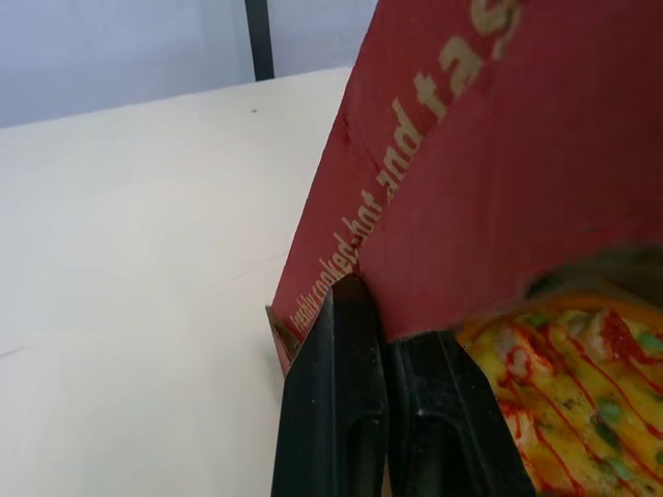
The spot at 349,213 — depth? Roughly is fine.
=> Maybe 10 centimetres.
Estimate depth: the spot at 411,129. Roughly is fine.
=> The spot at 411,129 sits about 7 centimetres away.
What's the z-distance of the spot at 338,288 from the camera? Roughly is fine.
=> About 8 centimetres from the camera.
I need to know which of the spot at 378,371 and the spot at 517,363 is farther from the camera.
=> The more distant is the spot at 517,363.
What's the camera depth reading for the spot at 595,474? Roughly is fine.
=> Looks like 16 centimetres.
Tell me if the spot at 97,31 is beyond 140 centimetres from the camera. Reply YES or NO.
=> NO
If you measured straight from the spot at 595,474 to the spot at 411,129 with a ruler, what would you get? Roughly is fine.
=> roughly 16 centimetres
